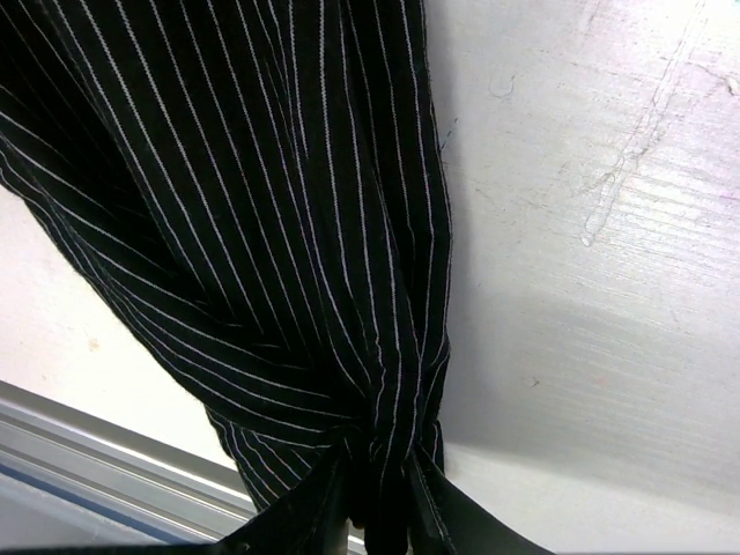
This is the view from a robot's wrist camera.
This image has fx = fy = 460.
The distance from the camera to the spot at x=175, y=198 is 10.6 cm.
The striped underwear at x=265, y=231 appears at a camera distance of 11.1 cm.
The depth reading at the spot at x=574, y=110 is 8.8 cm.
